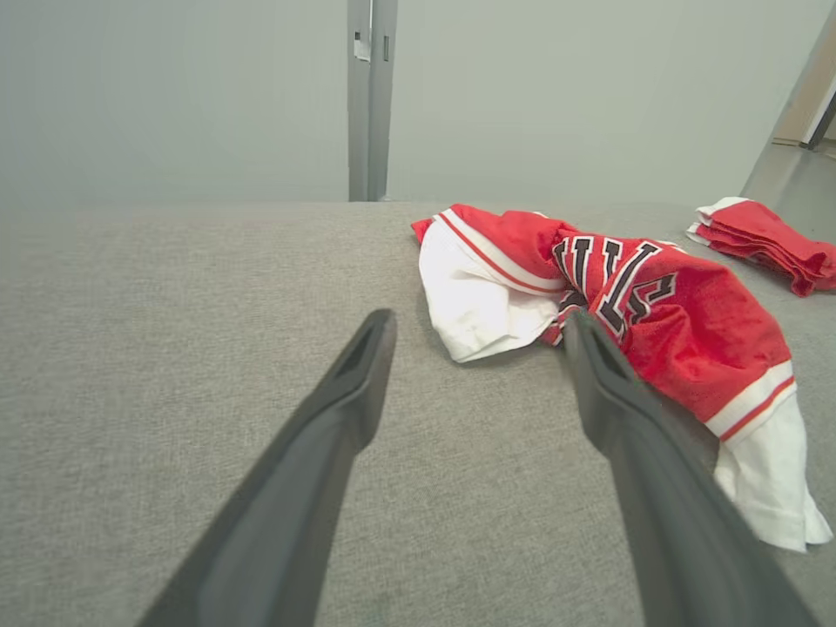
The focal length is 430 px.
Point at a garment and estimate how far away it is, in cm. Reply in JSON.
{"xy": [515, 268], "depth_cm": 28.1}
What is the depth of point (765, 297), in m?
0.408
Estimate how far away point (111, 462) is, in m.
0.179
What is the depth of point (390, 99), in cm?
67.4
